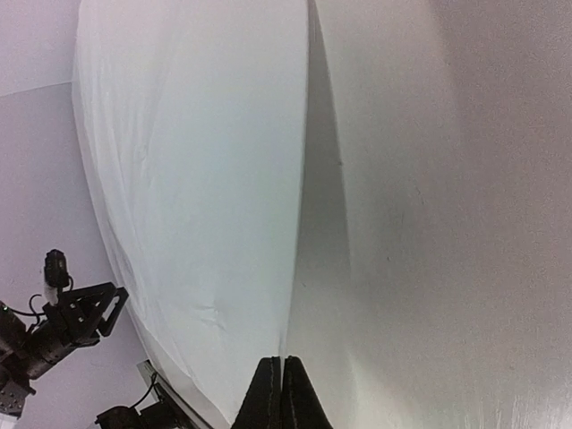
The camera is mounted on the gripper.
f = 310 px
the bare worktop at (447, 178) depth from viewpoint	2.4 inches
the spot at pixel (151, 295) depth from viewpoint	12.9 inches
the spot at pixel (35, 47)-the spot at pixel (232, 142) closer to camera	the spot at pixel (232, 142)
the spot at pixel (99, 313) distance from viewpoint	13.2 inches
depth of the spot at pixel (196, 25)	4.5 inches
the spot at pixel (232, 142) / the bare worktop at (447, 178) distance	3.2 inches
camera-to-spot at pixel (416, 311) distance	2.9 inches
lens-to-spot at pixel (98, 91) distance	12.0 inches
